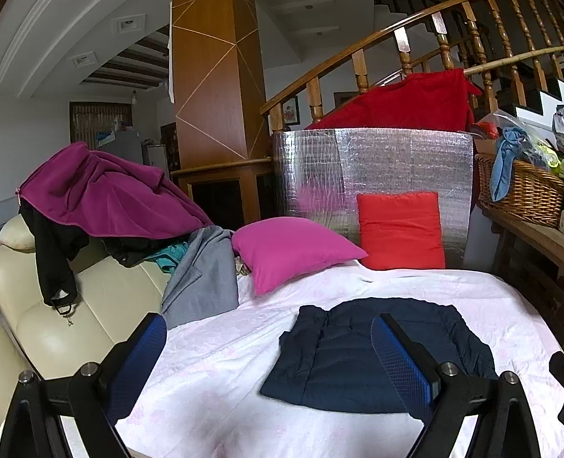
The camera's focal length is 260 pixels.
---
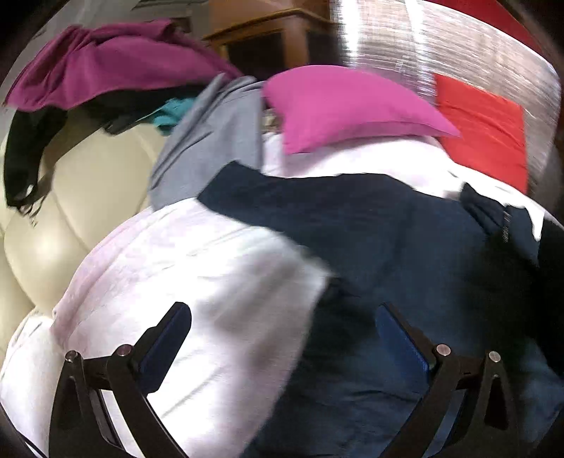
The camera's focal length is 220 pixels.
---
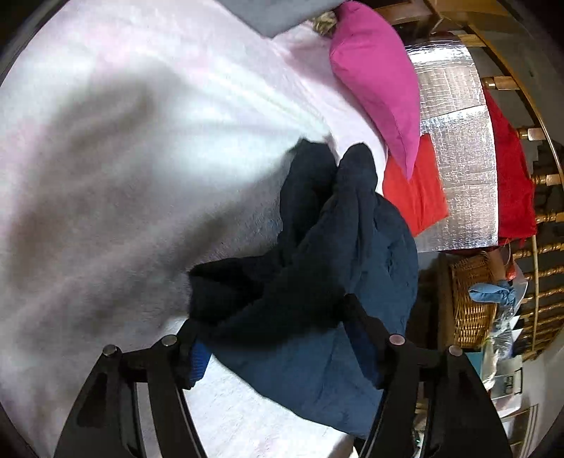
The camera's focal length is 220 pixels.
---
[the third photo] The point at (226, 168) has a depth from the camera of 13 cm.
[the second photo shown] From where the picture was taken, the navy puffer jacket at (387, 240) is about 18 cm away.
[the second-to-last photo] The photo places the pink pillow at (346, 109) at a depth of 28 cm.
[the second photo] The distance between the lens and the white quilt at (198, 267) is 25 cm.
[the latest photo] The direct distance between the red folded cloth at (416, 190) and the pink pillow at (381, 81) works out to 60 cm.
